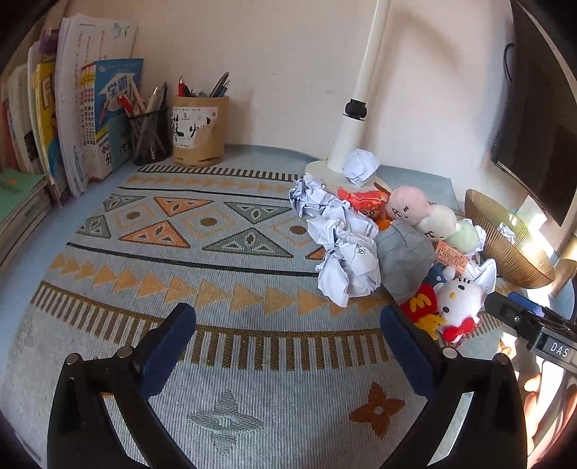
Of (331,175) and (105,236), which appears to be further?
(331,175)

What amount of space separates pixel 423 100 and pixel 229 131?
41.2cm

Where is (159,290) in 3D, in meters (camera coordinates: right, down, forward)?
(-0.103, 0.041, 0.157)

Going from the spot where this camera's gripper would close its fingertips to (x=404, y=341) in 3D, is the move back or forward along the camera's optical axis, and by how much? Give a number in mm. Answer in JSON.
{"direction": "back", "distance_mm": 53}

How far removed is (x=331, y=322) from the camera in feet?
0.539

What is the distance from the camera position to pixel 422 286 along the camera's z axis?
0.175m

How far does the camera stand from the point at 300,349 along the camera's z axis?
0.143 metres

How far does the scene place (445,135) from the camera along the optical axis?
37.7cm

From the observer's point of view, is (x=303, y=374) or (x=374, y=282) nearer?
(x=303, y=374)

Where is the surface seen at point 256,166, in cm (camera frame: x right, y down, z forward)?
(-5.1, -12.8, 36.6)

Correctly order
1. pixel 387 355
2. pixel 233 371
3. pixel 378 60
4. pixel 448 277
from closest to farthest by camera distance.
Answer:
1. pixel 233 371
2. pixel 387 355
3. pixel 448 277
4. pixel 378 60

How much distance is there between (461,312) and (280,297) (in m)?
0.162

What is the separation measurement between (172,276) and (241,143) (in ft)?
1.063

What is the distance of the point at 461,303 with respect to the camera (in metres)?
0.143

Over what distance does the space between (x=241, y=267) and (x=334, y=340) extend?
10.1 centimetres

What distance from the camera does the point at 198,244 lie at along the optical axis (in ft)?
0.677

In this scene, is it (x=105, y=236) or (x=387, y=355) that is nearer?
(x=387, y=355)

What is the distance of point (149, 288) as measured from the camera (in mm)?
156

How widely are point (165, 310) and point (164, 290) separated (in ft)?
0.066

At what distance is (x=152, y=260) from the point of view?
0.178 m

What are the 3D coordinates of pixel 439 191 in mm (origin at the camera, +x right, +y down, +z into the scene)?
(373, -120, 438)

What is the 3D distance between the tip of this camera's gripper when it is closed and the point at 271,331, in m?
0.038

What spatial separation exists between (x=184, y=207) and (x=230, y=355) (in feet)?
0.607

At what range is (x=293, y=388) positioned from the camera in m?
0.120

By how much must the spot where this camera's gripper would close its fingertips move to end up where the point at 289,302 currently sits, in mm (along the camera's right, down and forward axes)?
(3, 15, 43)

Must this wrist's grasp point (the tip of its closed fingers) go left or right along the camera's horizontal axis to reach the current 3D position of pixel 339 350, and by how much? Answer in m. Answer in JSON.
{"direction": "right", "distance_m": 0.040}

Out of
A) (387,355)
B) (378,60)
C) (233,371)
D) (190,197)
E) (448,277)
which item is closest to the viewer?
(233,371)
